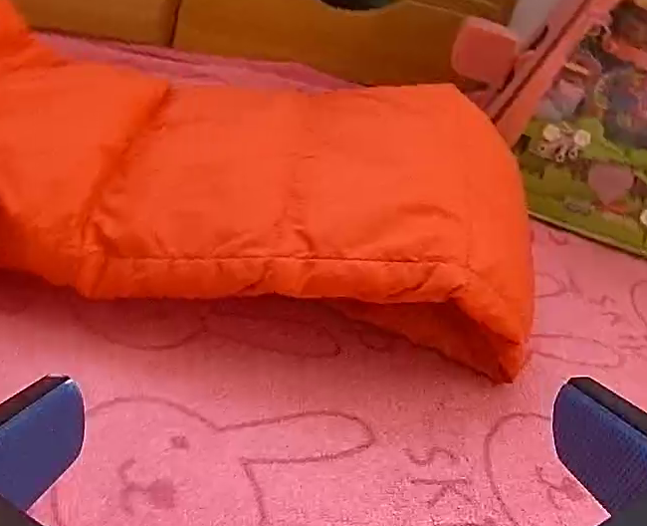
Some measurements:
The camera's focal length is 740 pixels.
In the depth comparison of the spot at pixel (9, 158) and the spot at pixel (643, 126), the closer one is the spot at pixel (9, 158).
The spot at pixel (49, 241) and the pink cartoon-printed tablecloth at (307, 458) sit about 10.7 centimeters from each other.
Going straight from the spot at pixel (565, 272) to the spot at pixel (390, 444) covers 18.1 centimeters.
